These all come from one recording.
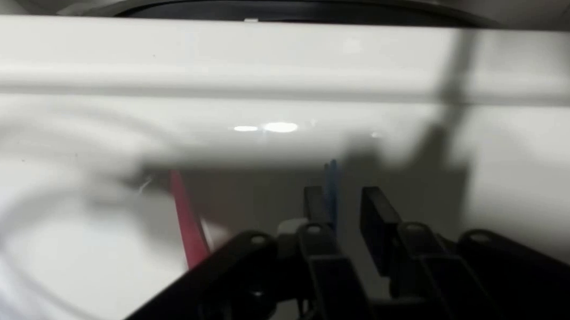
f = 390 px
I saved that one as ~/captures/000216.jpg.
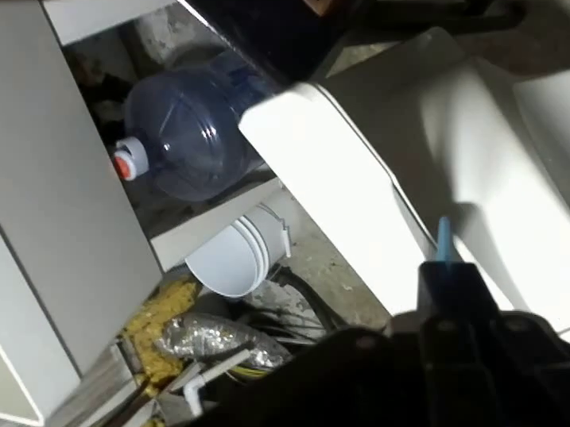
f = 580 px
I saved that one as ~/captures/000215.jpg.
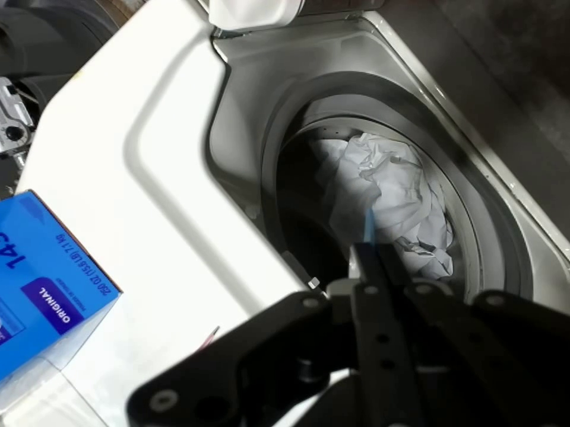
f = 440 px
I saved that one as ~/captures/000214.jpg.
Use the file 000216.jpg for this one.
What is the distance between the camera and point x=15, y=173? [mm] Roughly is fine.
Estimated at 184 mm.
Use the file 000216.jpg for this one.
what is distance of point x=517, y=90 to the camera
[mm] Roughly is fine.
198 mm.
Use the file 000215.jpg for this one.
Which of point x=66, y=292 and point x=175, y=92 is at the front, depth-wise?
Point x=66, y=292, I think.
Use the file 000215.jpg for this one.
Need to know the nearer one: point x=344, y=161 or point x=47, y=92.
That's point x=344, y=161.
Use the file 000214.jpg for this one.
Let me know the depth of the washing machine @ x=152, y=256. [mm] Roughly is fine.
The camera is 434 mm from the washing machine @ x=152, y=256.
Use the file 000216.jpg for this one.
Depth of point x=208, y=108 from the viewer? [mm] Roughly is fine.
It's 179 mm away.
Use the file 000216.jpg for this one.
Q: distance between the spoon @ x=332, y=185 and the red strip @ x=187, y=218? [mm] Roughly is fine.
roughly 71 mm
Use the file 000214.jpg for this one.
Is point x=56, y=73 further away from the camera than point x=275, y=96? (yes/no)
yes
